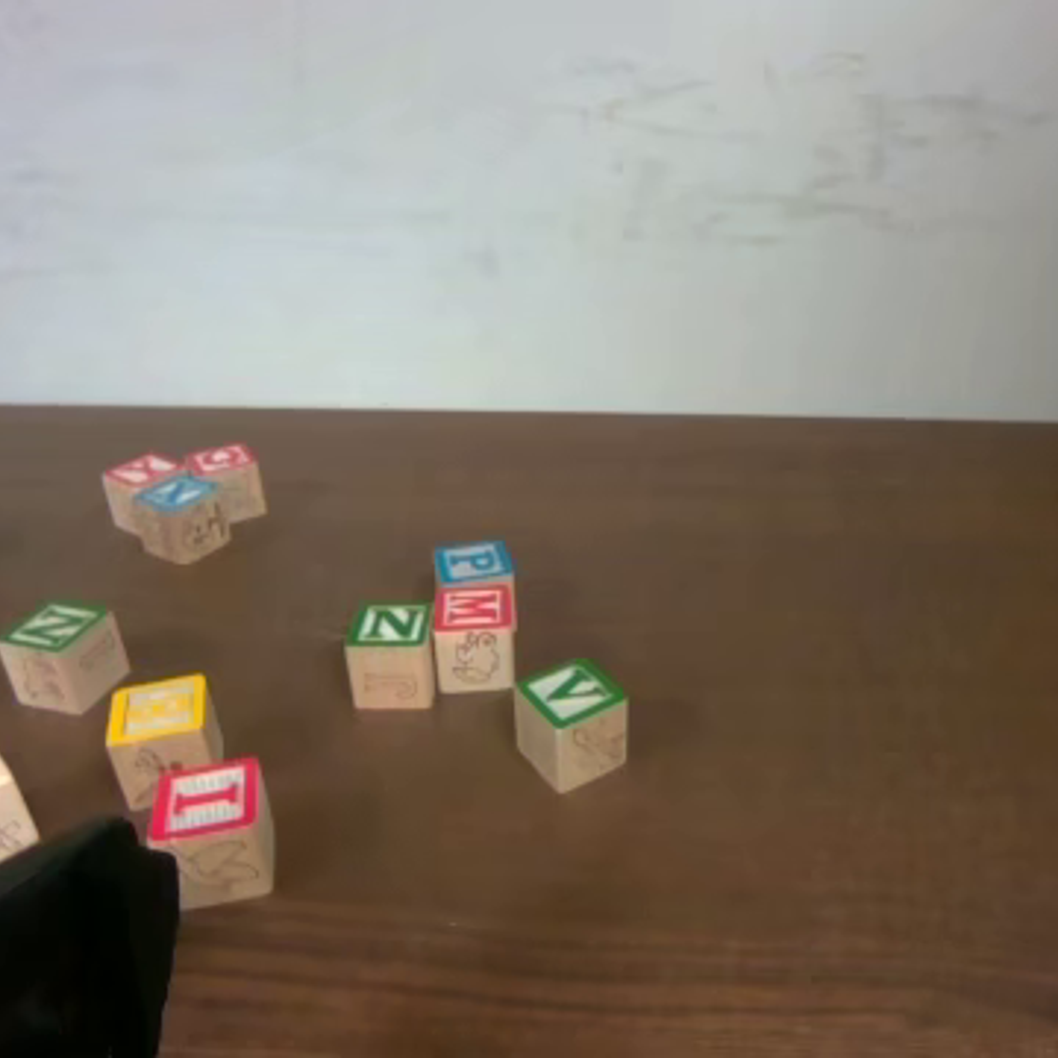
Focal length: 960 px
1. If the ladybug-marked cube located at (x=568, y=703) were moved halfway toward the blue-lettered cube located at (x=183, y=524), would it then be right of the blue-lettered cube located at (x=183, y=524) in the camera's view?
yes
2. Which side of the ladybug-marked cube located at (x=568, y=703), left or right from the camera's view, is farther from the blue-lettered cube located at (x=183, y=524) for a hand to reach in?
right
